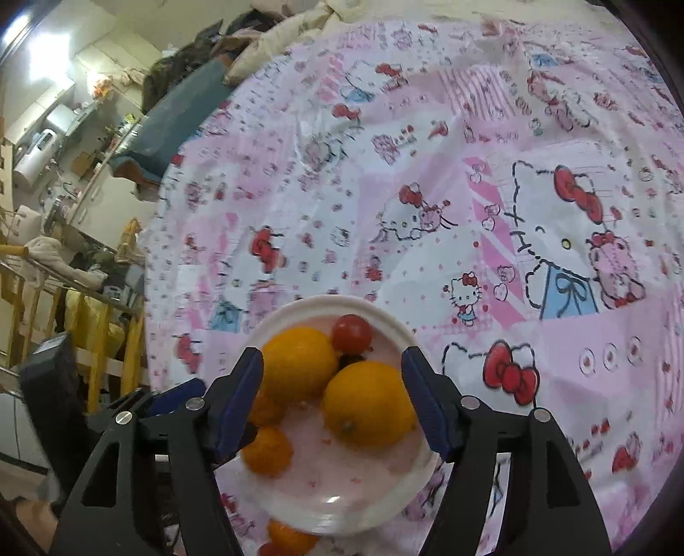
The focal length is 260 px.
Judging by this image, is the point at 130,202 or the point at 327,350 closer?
the point at 327,350

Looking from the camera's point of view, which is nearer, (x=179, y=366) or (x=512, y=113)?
(x=512, y=113)

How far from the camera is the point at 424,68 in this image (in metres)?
0.245

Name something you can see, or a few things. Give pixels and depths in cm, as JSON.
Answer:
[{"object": "tomato", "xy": [351, 334], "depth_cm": 18.5}, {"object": "oranges", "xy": [367, 402], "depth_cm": 14.1}, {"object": "plate", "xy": [405, 338], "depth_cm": 17.5}]

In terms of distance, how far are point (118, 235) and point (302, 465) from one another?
250.6 centimetres

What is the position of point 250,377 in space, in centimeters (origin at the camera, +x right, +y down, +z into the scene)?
(-3.1, 3.6, 9.5)

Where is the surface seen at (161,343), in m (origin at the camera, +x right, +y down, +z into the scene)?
(-0.285, 0.098, 0.369)

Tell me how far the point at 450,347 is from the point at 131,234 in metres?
2.180

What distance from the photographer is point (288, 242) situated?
0.271 m

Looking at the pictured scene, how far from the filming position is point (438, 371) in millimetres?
168

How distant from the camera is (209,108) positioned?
46.0cm

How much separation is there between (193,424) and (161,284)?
0.403 m

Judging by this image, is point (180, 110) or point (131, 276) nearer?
point (180, 110)

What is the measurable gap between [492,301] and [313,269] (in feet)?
0.522

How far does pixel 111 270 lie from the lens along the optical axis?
1.605 m

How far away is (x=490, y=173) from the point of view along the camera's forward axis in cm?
19.0

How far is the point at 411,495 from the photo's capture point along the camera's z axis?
0.402 feet

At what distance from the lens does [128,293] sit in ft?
5.442
